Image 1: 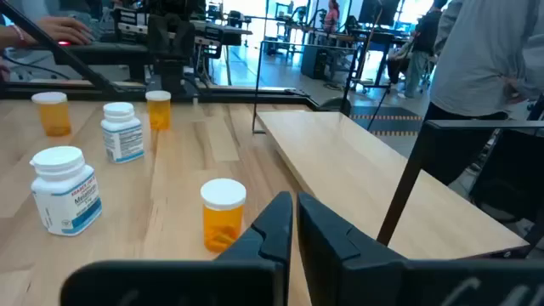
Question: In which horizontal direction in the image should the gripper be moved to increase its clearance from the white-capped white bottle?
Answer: right

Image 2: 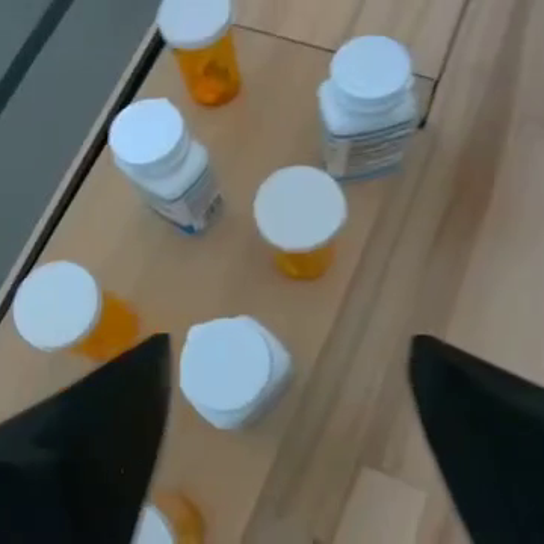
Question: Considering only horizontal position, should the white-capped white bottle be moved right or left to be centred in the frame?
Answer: left

